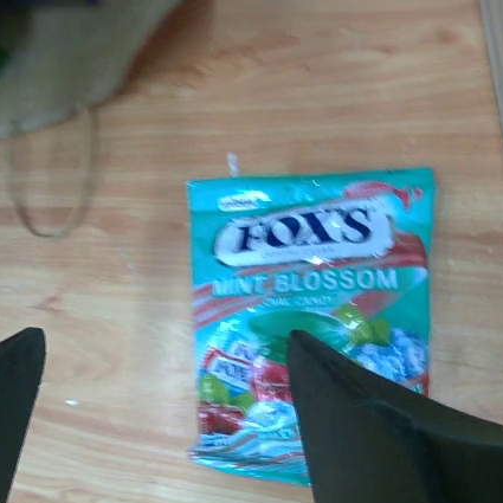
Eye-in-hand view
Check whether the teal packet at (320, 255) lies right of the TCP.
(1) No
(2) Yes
2
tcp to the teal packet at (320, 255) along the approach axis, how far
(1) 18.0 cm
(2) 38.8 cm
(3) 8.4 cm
3
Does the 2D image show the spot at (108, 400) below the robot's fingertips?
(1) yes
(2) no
1
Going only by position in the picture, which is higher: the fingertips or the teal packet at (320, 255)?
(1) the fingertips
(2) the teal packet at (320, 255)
2
